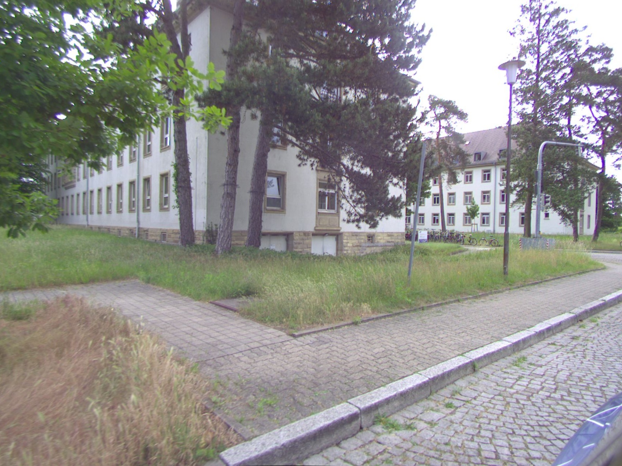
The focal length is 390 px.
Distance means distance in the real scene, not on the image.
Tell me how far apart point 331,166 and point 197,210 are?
7171 mm

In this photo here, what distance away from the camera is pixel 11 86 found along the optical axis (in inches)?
106

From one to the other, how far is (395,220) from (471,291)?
2103 centimetres

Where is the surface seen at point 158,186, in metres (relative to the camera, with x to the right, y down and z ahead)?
(-9.23, -2.73, 22.77)

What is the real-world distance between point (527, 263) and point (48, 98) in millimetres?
13538

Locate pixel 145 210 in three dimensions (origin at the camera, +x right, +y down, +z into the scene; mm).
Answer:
(-10623, -1407, 24255)

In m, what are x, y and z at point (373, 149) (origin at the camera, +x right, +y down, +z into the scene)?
(2.20, -2.86, 13.85)

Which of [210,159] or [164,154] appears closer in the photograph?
[210,159]

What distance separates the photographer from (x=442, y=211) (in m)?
58.3

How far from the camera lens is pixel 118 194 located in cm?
2911

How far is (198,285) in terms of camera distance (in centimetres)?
728

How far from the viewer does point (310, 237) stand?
22.9m

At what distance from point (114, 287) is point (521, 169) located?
1454 inches

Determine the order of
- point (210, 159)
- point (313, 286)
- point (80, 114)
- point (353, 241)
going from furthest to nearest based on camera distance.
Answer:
point (353, 241) > point (210, 159) > point (313, 286) > point (80, 114)

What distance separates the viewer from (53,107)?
337cm

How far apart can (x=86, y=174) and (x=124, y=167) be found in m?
11.8

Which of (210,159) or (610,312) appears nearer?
(610,312)

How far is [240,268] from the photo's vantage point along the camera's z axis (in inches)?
355

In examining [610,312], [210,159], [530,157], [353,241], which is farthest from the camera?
[530,157]

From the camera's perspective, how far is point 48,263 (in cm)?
992

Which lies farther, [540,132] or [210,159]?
[540,132]

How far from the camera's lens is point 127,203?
26934 mm

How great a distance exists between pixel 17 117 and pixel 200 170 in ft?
52.5
